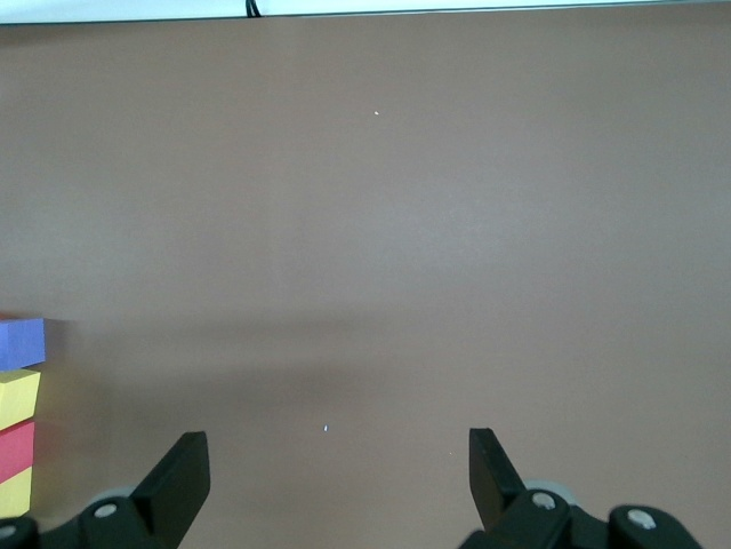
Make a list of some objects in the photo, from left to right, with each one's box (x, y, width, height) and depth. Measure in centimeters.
1. yellow block: [0, 369, 41, 61]; 57.2 cm
2. blue block: [0, 319, 46, 53]; 56.6 cm

